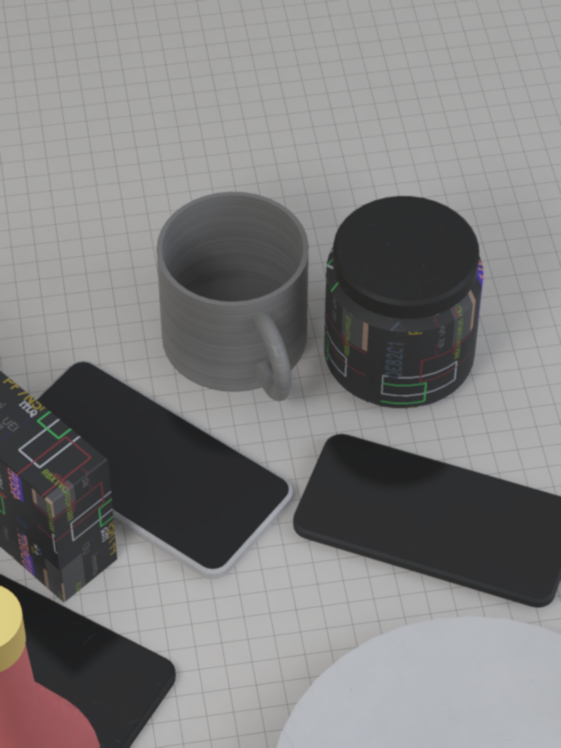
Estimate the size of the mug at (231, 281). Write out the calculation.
Real size ≈ 11.3 cm
Endpoints: (230, 390), (233, 191)
Size in pixels = √((233 - 230)² + (390 - 191)²) = 199 px
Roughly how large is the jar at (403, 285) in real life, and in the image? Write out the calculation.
Real size ≈ 11.9 cm
Endpoints: (400, 408), (406, 196)
Size in pixels = √((406 - 400)² + (408 - 196)²) = 212 px
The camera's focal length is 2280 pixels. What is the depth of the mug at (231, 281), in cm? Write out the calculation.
Distance from the camera = focal length × real size / size in pixels = 2280 × 11.3 / 199 = 129.5 cm
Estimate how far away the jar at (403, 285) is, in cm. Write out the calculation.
Distance from the camera = focal length × real size / size in pixels = 2280 × 11.9 / 212 = 128.0 cm
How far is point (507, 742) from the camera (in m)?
1.154
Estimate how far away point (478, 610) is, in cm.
120.7
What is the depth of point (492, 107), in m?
1.439
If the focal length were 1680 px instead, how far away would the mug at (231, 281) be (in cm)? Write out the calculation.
Distance from the camera = focal length × real size / size in pixels = 1680 × 11.3 / 199 = 95.4 cm
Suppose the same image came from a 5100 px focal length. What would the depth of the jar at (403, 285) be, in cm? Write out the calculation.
Distance from the camera = focal length × real size / size in pixels = 5100 × 11.9 / 212 = 286.3 cm
